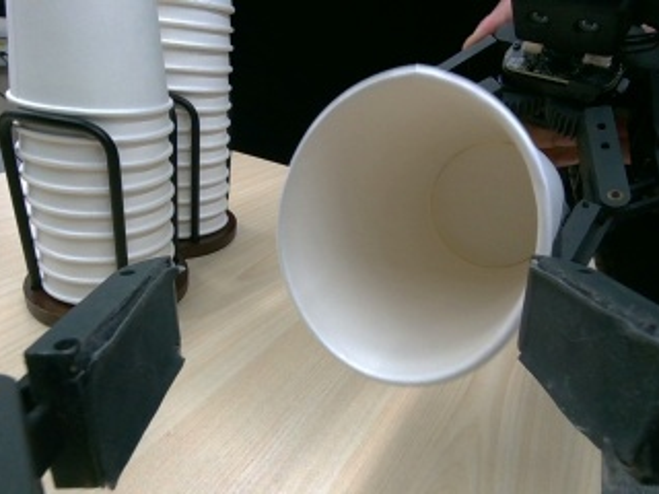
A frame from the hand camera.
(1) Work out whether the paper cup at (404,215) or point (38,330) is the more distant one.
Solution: Point (38,330) is further away.
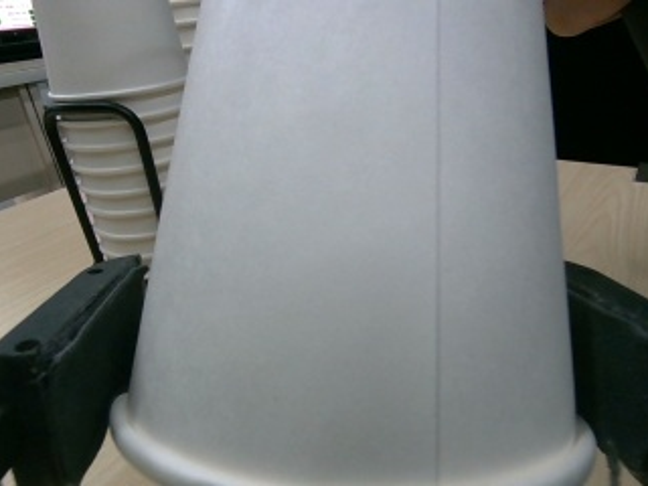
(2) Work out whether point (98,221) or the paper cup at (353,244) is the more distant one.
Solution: Point (98,221) is further away.
